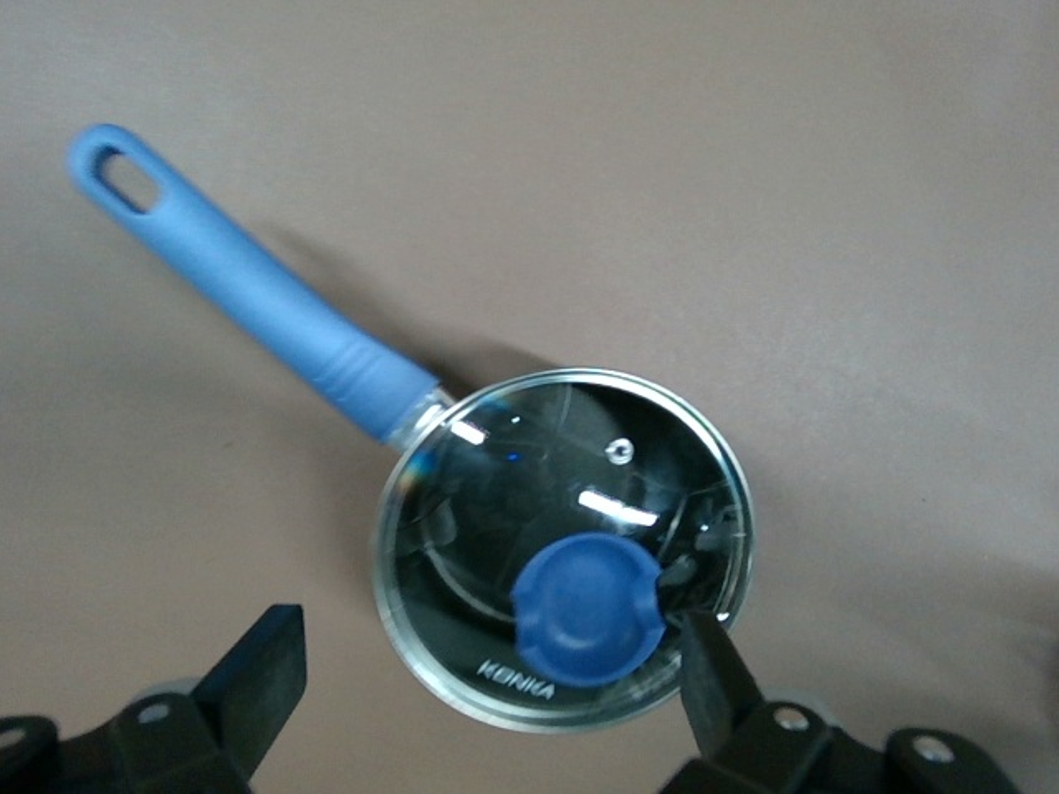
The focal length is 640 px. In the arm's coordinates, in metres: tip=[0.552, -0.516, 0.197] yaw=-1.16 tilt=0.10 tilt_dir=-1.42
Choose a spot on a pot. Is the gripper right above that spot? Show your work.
Pot: at (565, 546)
Spot straight below the gripper: (484, 515)
Error right in the image ≈ 0.029 m
Error up in the image ≈ -0.001 m
Image right, in the arm's axes = (cos(yaw), sin(yaw)) = (cos(-1.16), sin(-1.16)) = (0.399, -0.917)
Image up, in the arm's axes = (-sin(yaw), cos(yaw)) = (0.917, 0.399)
Move = error right × image right + error up × image up = 0.029 × (0.399, -0.917) + (-0.001) × (0.917, 0.399) = (0.011, -0.027) m
Goal = tip + move = (0.552, -0.516) + (0.011, -0.027) = (0.563, -0.543) m
Length of the move = √(0.011² + (-0.027)²) = 0.029 m
Lined up (within 0.02 m)? 0.029 ≥ 0.02, so no
